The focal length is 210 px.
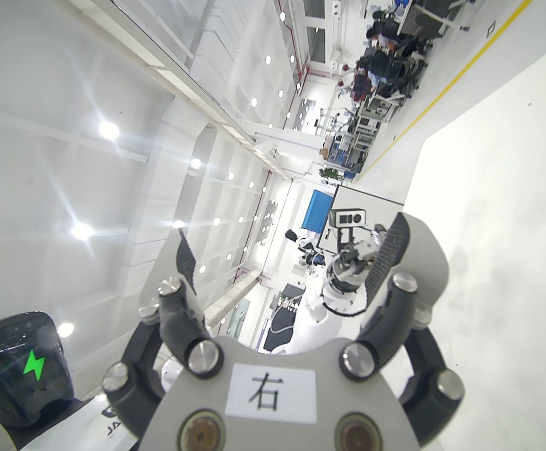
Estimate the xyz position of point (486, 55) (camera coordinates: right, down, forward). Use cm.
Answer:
(177.4, -140.7, 148.6)

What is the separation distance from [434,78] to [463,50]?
68.3cm

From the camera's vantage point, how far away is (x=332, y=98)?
553.1 cm

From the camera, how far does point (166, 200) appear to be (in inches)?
139.77

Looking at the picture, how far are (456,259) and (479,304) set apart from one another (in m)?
0.102

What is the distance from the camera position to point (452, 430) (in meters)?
0.265

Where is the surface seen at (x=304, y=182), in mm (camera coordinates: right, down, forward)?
(921, -1205, 5857)

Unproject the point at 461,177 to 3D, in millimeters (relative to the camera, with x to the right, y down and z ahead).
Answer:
(391, -98, 411)

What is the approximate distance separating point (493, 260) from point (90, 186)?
343.8cm

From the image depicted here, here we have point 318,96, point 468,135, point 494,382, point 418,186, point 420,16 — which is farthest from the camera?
point 318,96

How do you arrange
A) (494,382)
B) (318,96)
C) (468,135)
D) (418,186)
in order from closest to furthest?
(494,382) < (468,135) < (418,186) < (318,96)

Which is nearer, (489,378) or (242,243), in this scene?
(489,378)

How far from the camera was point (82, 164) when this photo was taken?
7.645 feet

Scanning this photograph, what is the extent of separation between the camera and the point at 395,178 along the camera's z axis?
3.064 meters

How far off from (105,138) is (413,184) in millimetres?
3177

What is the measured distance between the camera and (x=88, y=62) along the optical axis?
1.964 m

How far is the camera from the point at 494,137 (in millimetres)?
336

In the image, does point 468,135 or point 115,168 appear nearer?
point 468,135

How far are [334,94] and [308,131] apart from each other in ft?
3.852

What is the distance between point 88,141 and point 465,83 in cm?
396.2

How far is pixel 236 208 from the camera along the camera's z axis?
217.57 inches

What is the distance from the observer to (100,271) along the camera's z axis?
2.935 m

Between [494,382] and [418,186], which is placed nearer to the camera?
[494,382]
